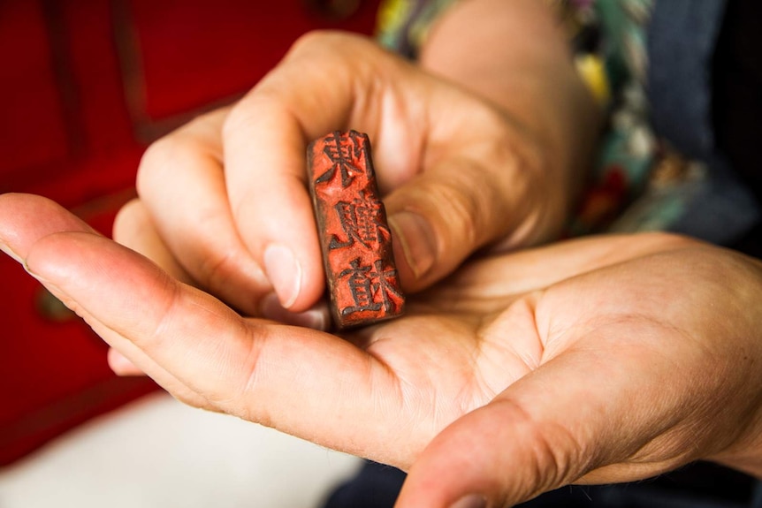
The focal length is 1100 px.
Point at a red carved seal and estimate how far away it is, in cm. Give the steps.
Location: (353, 231)
Endpoints: (333, 132), (370, 323)
Apparent span = √((370 − 333)² + (323 − 132)²) = 195 px
True span ≈ 4.4 cm
Depth = focal length × true span / apparent span = 1100 × 4.4 / 195 = 24.8 cm
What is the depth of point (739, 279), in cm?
24.0
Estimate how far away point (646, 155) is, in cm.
36.2
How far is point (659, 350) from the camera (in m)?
0.22
